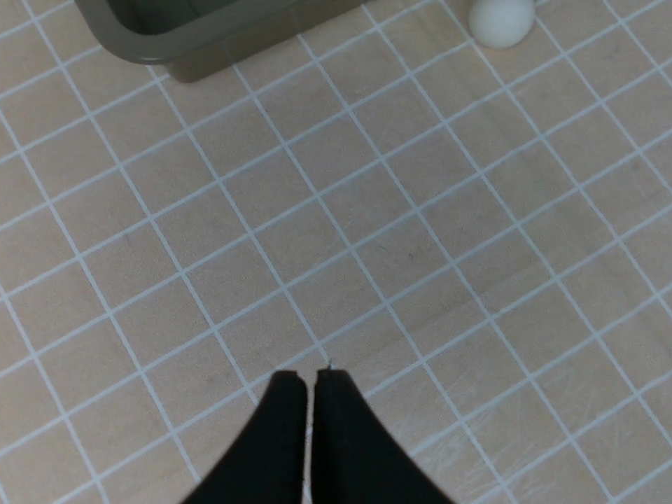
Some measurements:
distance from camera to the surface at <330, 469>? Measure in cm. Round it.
Approximately 9 centimeters.
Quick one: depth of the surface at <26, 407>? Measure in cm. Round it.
Approximately 35 centimeters.
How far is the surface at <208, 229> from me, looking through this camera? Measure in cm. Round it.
Approximately 38 centimeters.
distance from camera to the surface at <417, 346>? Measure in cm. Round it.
Approximately 38 centimeters.
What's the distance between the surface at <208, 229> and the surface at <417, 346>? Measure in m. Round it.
Approximately 0.15 meters.
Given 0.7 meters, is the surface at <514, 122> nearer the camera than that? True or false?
True.
